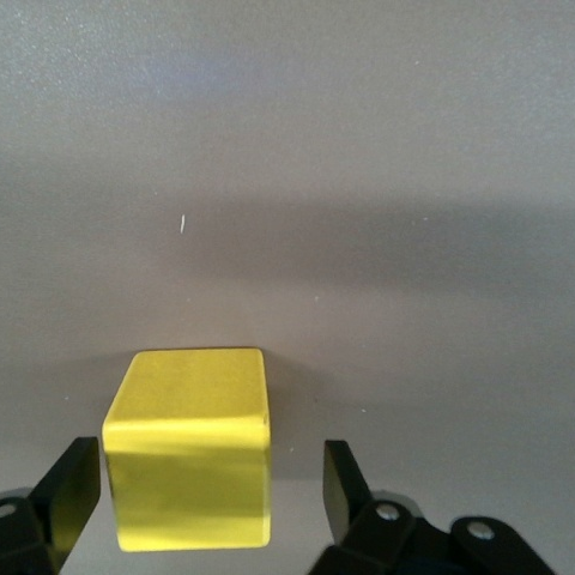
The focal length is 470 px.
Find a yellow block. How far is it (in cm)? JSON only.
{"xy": [186, 430], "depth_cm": 13.7}
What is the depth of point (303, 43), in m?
0.148
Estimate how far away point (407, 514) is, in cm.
10.7
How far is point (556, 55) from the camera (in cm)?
14.8
